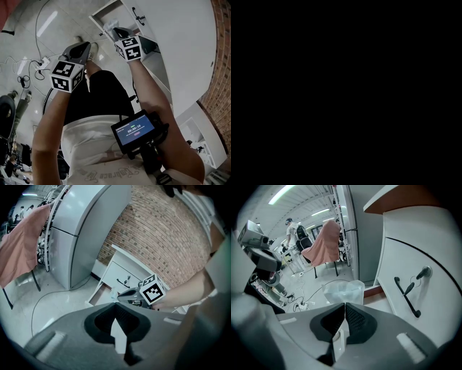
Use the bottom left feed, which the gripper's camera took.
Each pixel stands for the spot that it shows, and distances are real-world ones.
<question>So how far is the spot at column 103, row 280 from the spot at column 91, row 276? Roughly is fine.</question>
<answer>About 725 millimeters.</answer>
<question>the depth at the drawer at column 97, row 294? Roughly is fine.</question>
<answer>About 491 millimeters.</answer>
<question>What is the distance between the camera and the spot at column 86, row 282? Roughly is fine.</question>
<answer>About 873 millimeters.</answer>
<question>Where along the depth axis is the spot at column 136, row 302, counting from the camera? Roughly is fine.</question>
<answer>About 204 millimeters.</answer>
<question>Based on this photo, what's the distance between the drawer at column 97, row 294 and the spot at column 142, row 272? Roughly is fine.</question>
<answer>About 435 millimeters.</answer>
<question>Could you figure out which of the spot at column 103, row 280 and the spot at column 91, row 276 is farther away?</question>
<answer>The spot at column 91, row 276.</answer>
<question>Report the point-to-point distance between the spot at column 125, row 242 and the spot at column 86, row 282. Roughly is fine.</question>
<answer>About 907 millimeters.</answer>
